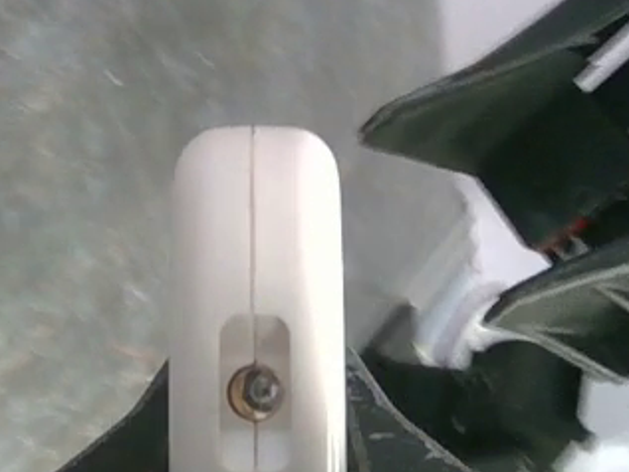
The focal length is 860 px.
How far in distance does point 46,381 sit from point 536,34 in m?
0.217

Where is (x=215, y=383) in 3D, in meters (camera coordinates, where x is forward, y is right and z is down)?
(0.077, -0.009, 0.013)

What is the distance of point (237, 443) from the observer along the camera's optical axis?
0.076m

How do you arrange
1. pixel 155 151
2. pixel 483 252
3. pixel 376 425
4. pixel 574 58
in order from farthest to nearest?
pixel 483 252 > pixel 155 151 > pixel 574 58 > pixel 376 425

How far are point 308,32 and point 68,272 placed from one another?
24.8 centimetres

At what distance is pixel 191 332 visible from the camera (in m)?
0.078

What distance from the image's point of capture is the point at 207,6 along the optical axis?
415 mm

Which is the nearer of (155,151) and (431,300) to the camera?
(155,151)

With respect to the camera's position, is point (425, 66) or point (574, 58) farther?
point (425, 66)

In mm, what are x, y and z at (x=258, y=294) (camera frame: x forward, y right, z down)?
(78, -5, 5)

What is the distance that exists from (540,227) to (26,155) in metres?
0.187

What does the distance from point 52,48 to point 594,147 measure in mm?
200

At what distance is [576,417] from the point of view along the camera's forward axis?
0.515m

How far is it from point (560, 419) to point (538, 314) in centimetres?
30.0

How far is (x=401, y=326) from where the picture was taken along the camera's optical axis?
0.676 metres

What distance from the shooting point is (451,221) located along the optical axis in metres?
0.817

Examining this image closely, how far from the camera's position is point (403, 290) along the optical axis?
698 millimetres

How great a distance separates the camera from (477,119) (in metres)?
0.289

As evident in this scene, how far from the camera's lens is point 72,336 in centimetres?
33.6

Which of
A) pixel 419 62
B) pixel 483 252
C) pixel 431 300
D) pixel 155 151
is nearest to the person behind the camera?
pixel 155 151

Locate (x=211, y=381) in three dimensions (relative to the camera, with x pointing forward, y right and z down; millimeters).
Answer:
(77, -9, 13)

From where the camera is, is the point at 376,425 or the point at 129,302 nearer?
the point at 376,425

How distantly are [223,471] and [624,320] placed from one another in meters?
0.220
